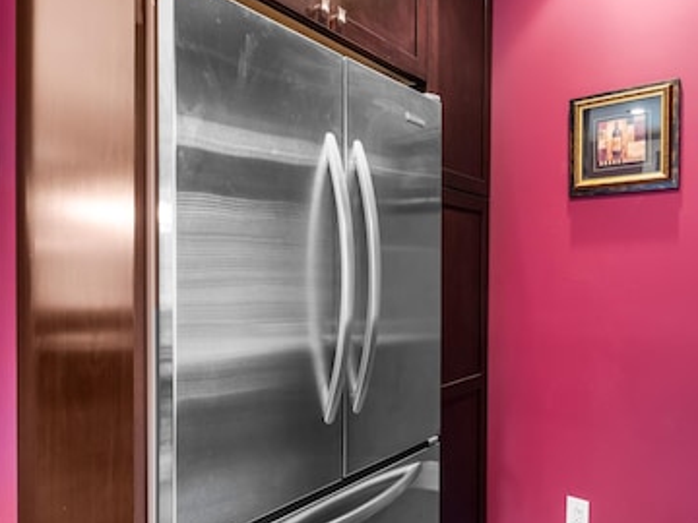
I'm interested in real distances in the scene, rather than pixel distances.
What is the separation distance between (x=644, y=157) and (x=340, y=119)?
1.06 m

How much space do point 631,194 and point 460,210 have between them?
56cm

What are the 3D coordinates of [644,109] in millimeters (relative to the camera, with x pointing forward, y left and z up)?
(1719, -950, 484)

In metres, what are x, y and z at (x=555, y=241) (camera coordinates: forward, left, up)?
(1.92, -0.74, 0.07)

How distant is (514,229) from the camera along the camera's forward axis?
6.66 ft

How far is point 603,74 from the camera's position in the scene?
5.96ft

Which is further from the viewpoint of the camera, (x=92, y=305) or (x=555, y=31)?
(x=555, y=31)

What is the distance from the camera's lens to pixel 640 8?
1755 millimetres

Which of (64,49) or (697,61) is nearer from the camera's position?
(64,49)

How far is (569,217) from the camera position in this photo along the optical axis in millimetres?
1886

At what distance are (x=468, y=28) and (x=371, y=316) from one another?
1243mm

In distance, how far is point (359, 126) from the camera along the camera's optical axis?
4.33ft

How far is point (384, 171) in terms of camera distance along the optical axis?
1401mm

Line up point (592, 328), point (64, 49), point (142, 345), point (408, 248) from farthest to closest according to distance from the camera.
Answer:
point (592, 328) > point (408, 248) > point (64, 49) > point (142, 345)

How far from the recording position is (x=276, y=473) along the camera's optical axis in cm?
111

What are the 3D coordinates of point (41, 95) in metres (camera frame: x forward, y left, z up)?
(1.37, 0.71, 0.38)

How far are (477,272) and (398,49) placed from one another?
2.74 ft

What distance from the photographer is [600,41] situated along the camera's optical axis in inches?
72.1

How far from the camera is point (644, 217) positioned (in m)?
1.73

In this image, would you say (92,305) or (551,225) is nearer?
(92,305)

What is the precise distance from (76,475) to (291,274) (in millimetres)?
623

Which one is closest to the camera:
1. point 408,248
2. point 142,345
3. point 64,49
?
point 142,345

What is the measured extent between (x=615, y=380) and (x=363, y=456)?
0.96 meters
